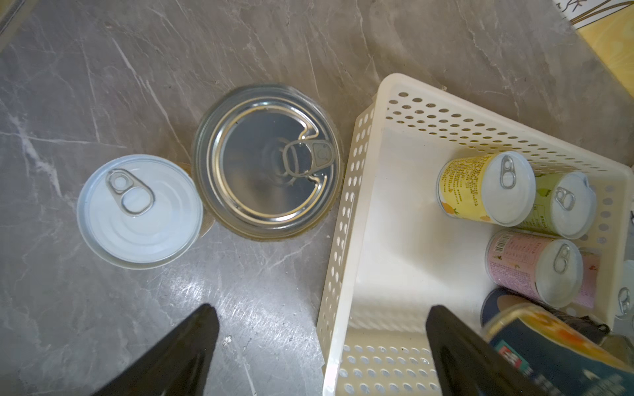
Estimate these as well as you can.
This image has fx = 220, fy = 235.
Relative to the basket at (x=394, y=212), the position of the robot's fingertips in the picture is lower.
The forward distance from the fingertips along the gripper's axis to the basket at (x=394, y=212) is 17 centimeters.
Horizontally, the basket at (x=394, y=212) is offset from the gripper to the right.
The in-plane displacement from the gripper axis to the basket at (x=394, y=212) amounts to 9 centimeters right and 6 centimeters down.
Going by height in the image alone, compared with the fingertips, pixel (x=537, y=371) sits lower.
